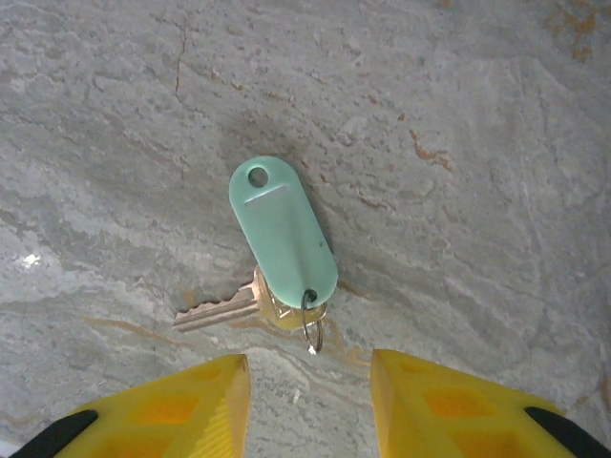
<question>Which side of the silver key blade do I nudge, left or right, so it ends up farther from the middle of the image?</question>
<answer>Right</answer>
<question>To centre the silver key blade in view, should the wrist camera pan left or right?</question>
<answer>Left</answer>
